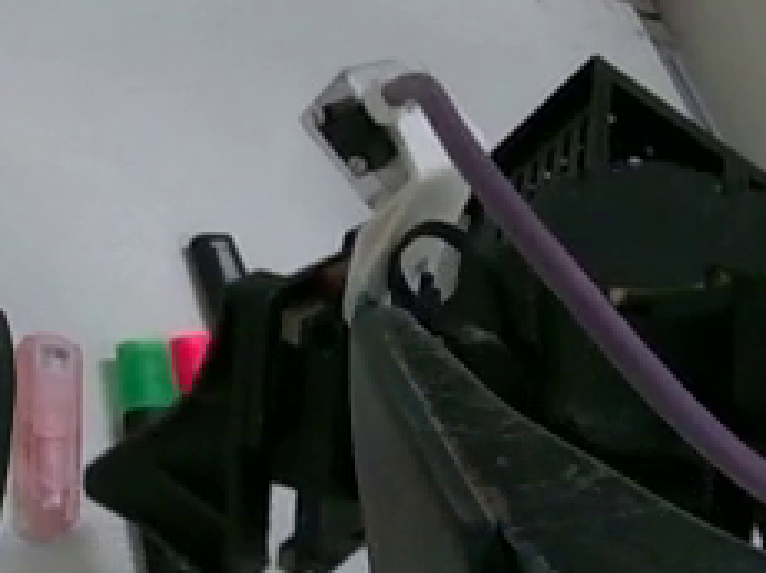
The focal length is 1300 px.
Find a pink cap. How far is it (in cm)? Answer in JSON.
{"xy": [48, 432], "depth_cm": 51.5}
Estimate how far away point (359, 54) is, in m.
0.792
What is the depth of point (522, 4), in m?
0.930
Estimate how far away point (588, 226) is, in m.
0.323
